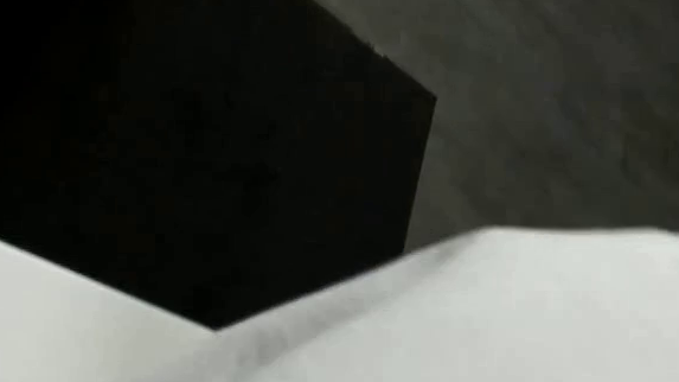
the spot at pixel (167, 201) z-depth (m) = 1.44
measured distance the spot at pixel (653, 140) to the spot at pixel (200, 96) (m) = 1.66
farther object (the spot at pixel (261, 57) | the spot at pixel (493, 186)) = spot at pixel (493, 186)
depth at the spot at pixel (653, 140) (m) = 2.65
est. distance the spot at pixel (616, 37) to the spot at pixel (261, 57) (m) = 1.40
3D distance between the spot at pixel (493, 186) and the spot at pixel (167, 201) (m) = 0.88
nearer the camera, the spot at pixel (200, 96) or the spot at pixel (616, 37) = spot at pixel (200, 96)
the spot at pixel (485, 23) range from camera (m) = 2.16
